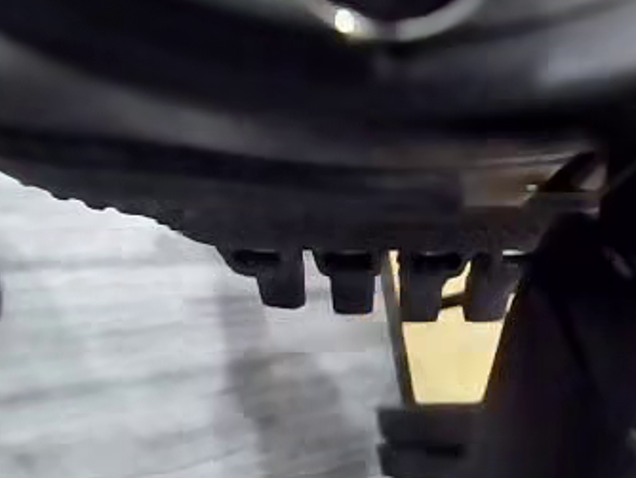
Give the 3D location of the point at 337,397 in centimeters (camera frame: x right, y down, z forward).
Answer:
(2.2, 19.1, 67.2)

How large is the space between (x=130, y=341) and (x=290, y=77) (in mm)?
581

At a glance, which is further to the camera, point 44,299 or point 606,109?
point 44,299

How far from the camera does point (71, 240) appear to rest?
58.1 centimetres

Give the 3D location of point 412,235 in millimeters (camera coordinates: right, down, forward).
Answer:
(13, 0, 81)

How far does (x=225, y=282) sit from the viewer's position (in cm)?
63.8

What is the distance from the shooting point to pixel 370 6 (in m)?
0.05

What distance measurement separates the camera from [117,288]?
1.940 ft

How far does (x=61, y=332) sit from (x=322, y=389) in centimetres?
27.8

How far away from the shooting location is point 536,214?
6.6 cm

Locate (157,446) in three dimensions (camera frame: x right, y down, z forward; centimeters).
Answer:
(-16.6, 21.3, 57.9)

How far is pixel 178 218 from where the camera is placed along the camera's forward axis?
0.270ft

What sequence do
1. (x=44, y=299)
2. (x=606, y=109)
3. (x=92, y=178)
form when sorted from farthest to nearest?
(x=44, y=299)
(x=92, y=178)
(x=606, y=109)

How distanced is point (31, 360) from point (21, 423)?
0.190 ft

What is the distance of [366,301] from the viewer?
0.460 ft

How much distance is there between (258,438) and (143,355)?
0.15 meters

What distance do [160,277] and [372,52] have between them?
589mm

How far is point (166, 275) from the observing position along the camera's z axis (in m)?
0.61

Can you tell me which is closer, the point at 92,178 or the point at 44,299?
the point at 92,178

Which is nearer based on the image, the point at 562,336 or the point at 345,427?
the point at 562,336

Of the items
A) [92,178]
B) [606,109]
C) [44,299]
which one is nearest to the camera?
[606,109]

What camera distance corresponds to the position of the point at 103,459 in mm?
557
